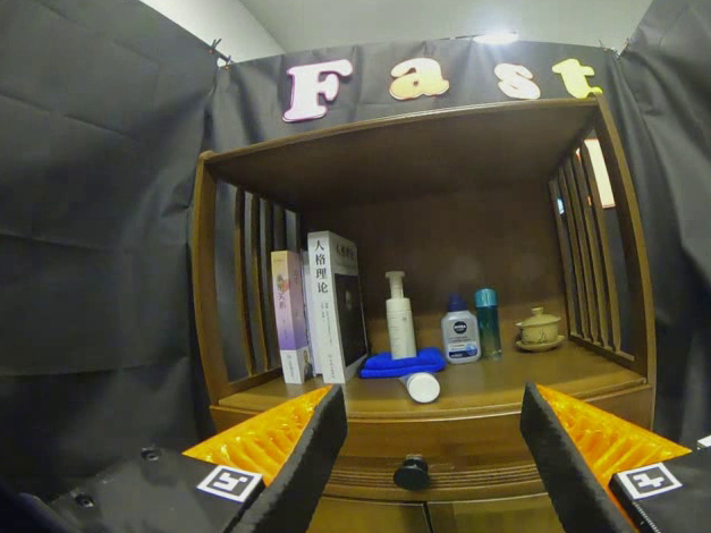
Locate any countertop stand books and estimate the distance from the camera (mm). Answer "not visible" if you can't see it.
<323, 309>, 559 mm
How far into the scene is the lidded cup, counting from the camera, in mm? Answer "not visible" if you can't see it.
552
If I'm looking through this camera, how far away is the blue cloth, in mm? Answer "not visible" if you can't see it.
559
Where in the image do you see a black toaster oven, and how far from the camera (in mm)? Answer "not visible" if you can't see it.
not visible
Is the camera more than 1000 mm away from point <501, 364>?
No
